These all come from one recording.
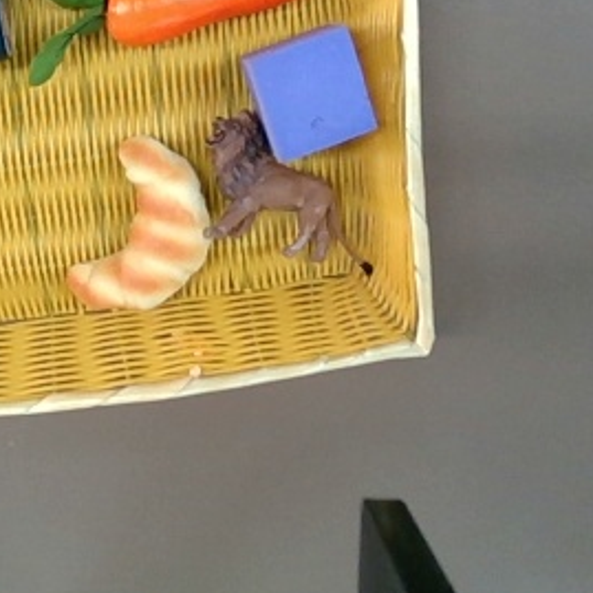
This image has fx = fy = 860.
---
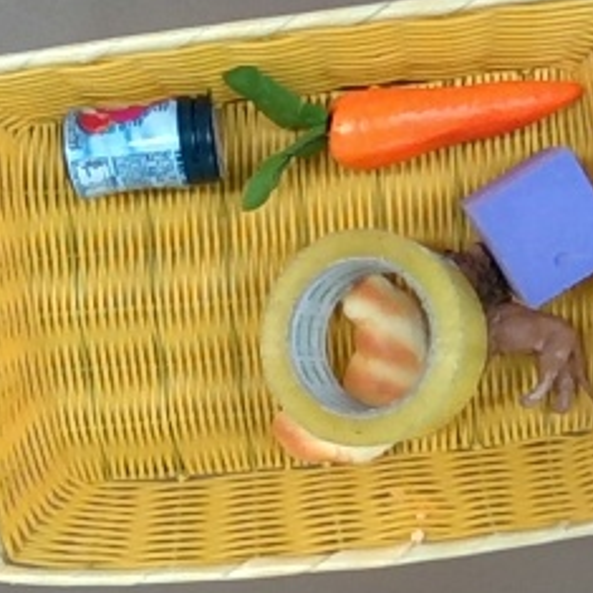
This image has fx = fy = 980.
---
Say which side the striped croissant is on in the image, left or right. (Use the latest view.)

right

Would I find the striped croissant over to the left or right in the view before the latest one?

left

